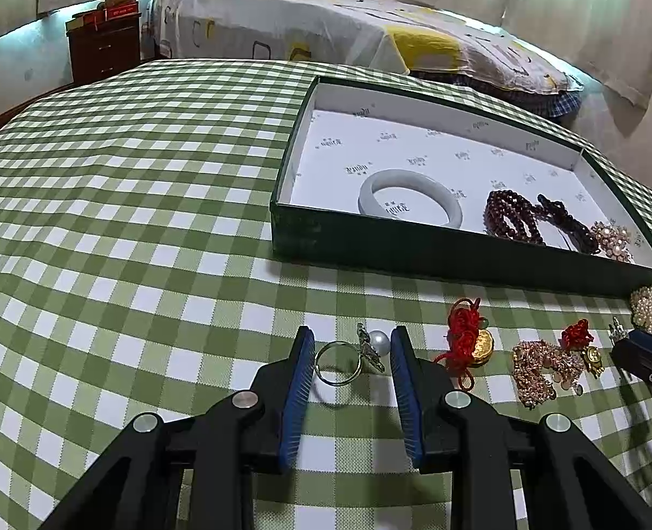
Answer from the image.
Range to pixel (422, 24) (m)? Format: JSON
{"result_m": 0.662}
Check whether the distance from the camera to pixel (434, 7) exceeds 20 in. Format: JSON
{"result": true}
